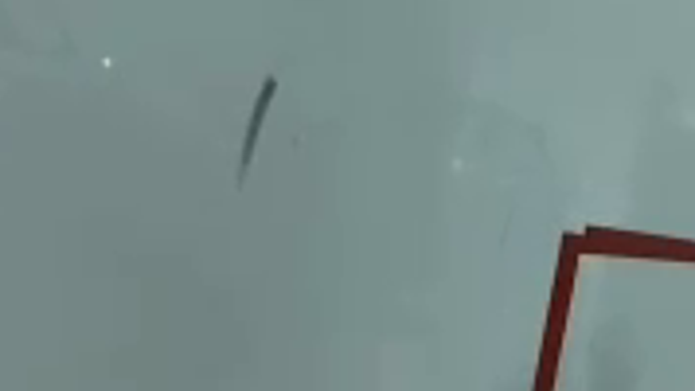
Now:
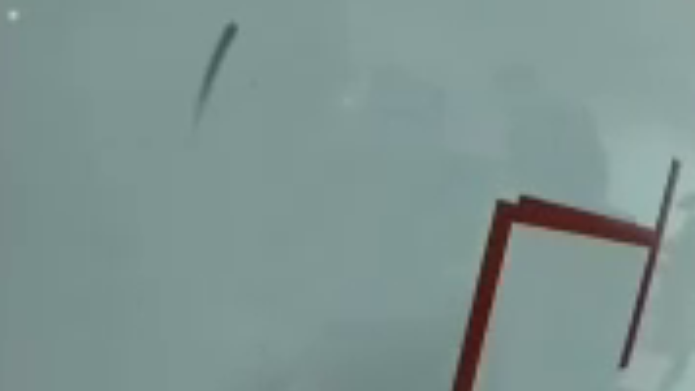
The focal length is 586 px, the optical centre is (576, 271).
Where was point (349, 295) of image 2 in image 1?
[419, 335]
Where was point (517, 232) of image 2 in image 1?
[585, 263]
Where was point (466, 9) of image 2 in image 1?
[522, 34]
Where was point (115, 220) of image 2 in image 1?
[175, 278]
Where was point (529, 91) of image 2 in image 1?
[593, 113]
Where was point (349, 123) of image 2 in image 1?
[409, 161]
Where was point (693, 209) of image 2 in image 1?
out of view
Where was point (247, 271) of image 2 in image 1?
[314, 319]
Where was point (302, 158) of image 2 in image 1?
[363, 201]
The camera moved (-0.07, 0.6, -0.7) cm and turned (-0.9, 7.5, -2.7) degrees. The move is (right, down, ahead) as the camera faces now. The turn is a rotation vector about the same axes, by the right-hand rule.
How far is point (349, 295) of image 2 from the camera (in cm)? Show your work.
In image 1: (419, 335)
Lens distortion: too large to triangulate
Depth ≈ 15.9 cm
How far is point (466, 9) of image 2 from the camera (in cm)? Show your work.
In image 1: (522, 34)
Lens distortion: too large to triangulate
Depth ≈ 16.8 cm
